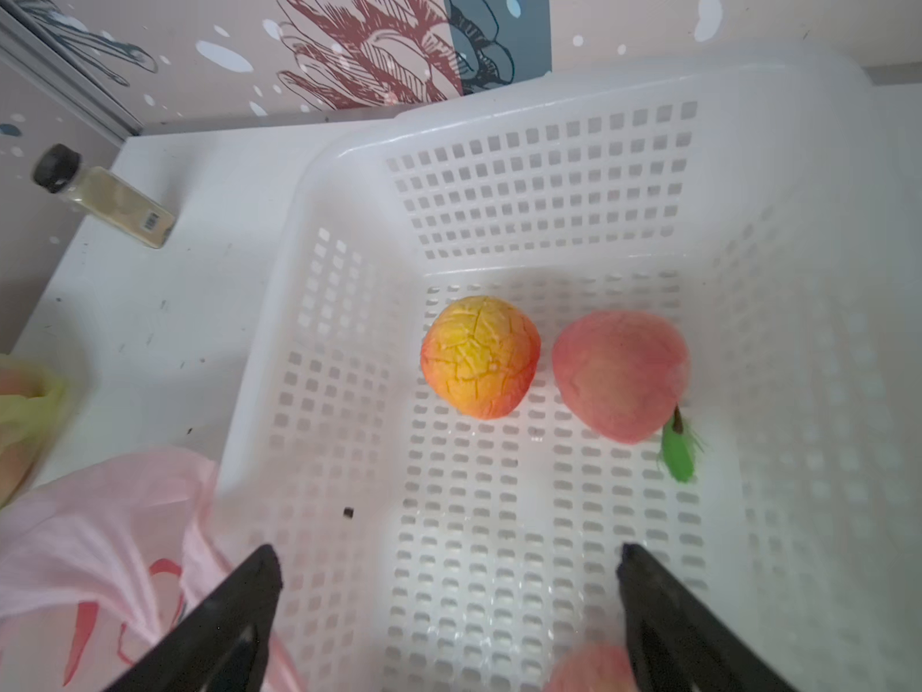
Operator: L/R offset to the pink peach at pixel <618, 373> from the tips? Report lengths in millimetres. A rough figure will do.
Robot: 78 right
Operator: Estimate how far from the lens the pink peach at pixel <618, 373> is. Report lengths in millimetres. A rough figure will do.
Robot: 180
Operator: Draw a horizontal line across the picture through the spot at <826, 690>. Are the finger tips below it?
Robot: no
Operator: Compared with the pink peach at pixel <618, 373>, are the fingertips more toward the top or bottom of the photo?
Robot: bottom
